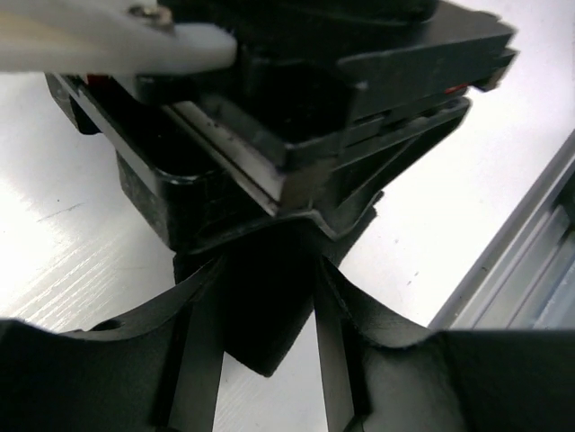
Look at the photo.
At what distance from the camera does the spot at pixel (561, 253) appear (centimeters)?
28.8cm
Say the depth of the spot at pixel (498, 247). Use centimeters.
25.7cm
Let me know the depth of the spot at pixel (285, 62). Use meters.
0.041m
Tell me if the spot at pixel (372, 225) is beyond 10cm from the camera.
yep
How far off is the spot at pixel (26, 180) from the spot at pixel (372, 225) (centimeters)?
17.0cm
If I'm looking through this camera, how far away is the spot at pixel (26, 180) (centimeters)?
13.7cm
